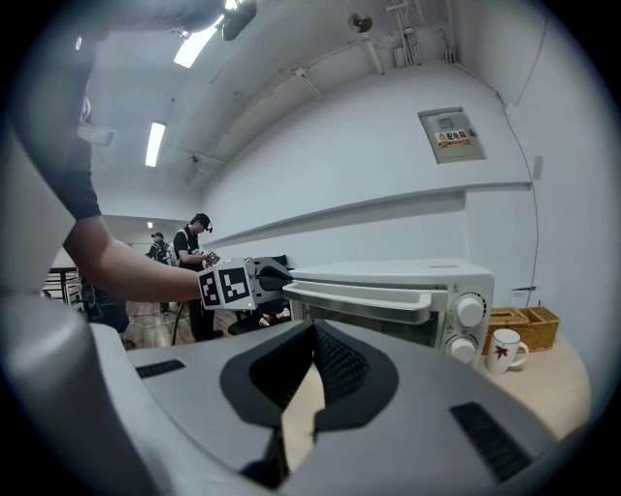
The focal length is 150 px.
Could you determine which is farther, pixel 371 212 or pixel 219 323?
pixel 219 323

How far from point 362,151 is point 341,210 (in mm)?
599

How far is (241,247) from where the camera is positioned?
2.37 m

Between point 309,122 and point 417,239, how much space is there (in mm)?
1771

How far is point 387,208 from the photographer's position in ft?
3.90

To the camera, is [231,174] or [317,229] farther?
[231,174]

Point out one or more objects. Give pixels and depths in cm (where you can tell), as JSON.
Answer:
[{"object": "handle", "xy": [359, 295]}, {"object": "oven", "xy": [388, 280], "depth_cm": 22.4}]

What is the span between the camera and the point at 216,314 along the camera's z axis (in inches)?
94.21

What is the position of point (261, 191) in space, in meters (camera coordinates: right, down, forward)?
(-0.731, -0.807, 1.910)

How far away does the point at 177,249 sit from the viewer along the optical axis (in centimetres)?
127.6

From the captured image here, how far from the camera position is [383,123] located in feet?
3.35

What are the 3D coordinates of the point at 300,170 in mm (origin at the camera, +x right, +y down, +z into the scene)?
(-151, -897, 1541)

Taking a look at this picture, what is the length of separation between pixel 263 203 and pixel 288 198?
1.542 feet

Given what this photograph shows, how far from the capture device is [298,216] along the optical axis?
5.213 feet

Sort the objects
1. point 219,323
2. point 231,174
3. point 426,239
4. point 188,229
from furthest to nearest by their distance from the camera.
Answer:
1. point 231,174
2. point 219,323
3. point 188,229
4. point 426,239

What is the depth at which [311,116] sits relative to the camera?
56.26 inches

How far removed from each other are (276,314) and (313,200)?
1.27m

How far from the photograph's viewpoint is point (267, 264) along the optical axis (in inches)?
12.39
